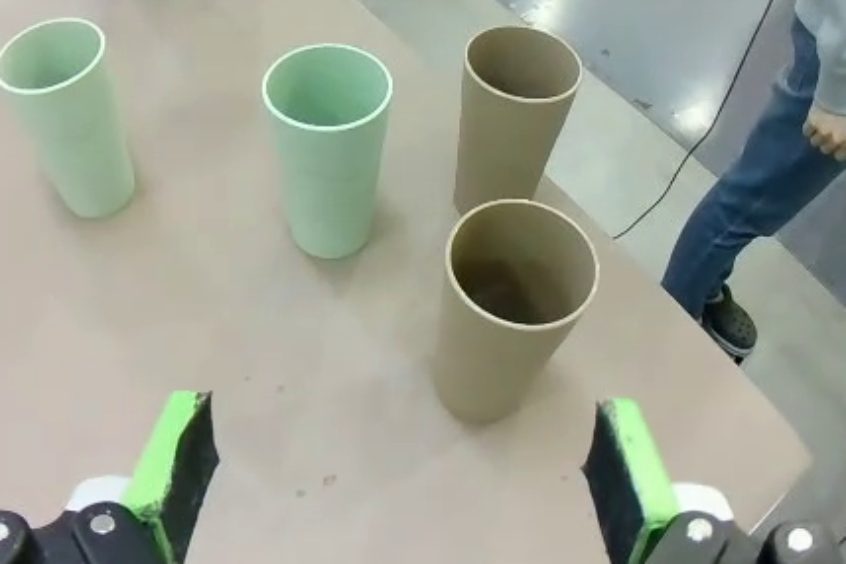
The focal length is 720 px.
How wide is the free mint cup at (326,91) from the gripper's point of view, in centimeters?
7.1 centimeters

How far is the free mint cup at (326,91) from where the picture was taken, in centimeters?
54.1 centimeters

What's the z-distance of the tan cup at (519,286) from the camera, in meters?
0.460 meters

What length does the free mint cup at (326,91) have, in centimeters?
16.3 centimeters

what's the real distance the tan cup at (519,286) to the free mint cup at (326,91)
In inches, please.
8.1 inches

